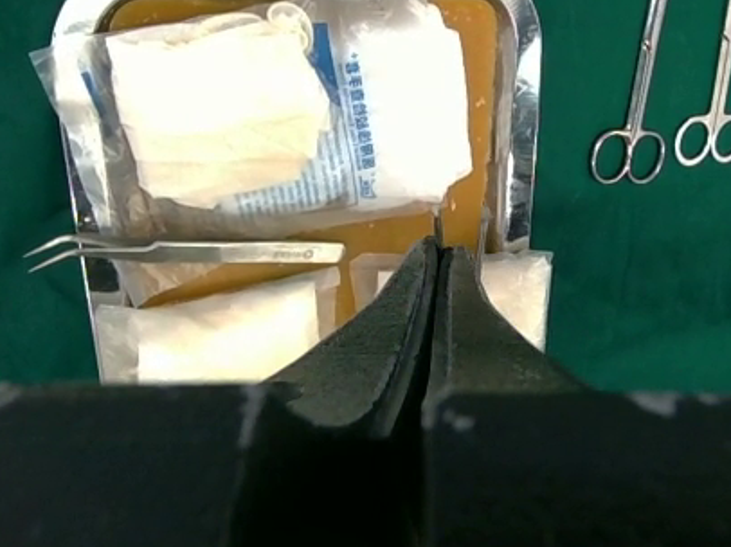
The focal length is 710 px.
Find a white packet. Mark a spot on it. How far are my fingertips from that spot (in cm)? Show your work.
Where the fingertips would meet: pixel (445, 256), depth ≈ 14.9 cm
White packet: pixel (234, 337), depth ≈ 28.0 cm
Forward = object depth - fingertip depth = 28.0 - 14.9 = 13.1 cm
Right of the fingertips ≈ -8.8 cm
Down from the fingertips ≈ 4.7 cm
Total distance = √(forward² + right² + down²) = √(13.1² + (-8.8)² + 4.7²) = 16.5 cm
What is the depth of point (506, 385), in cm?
7.7
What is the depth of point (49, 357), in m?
0.264
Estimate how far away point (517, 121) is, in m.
0.318
